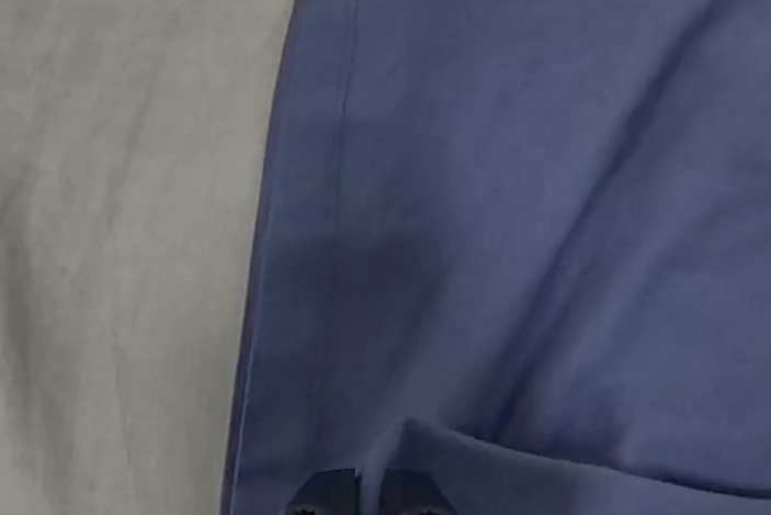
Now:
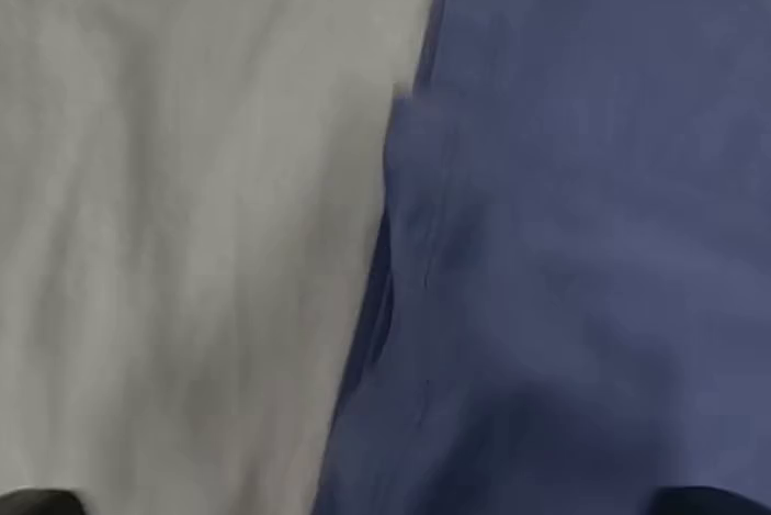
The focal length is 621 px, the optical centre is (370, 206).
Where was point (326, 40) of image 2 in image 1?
[186, 161]
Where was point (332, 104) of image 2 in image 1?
[197, 231]
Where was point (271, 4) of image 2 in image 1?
[129, 132]
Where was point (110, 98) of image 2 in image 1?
out of view
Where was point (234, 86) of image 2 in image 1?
[99, 228]
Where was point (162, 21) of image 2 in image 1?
[26, 169]
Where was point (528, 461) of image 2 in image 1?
out of view
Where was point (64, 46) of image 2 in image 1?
out of view
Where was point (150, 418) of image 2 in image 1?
out of view
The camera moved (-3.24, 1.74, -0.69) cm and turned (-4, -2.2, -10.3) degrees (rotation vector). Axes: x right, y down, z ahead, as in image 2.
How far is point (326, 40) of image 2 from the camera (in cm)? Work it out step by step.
Same point in image 1: (186, 161)
Lens distortion: small
Corrected for the turn = (186, 161) rotated by (4, 2.2, 10.3) degrees = (225, 88)
Disparity in x = 225 - 326 = -101 px
Pixels from centre = 225 - 370 = -145 px
Depth = (focal length * move right - pixels from centre * move ahead) / disparity = (621 * (-3.24) - (-145) * (-0.69)) / (-101) = (-2012.04 - 100.05) / (-101) = -2112.09 / (-101) = 20.9 cm
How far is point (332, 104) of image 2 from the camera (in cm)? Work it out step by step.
Same point in image 1: (197, 231)
Lens distortion: small
Corrected for the turn = (197, 231) rotated by (4, 2.2, 10.3) degrees = (224, 159)
Disparity in x = 224 - 332 = -108 px
Pixels from centre = 224 - 370 = -146 px
Depth = (focal length * move right - pixels from centre * move ahead) / disparity = (621 * (-3.24) - (-146) * (-0.69)) / (-108) = (-2012.04 - 100.74) / (-108) = -2112.78 / (-108) = 19.6 cm
